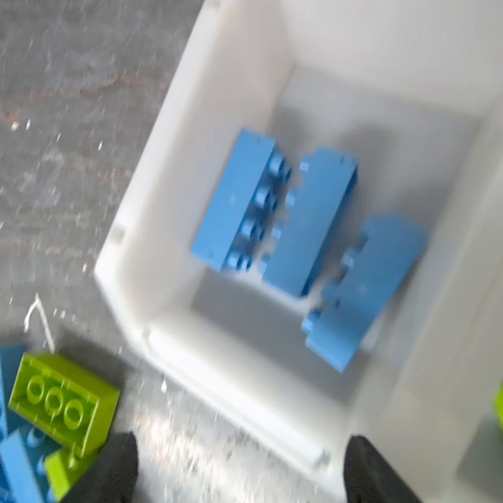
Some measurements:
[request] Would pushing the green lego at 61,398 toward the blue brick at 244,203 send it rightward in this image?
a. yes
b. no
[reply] a. yes
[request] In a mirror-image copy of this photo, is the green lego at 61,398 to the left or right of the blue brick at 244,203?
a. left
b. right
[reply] b. right
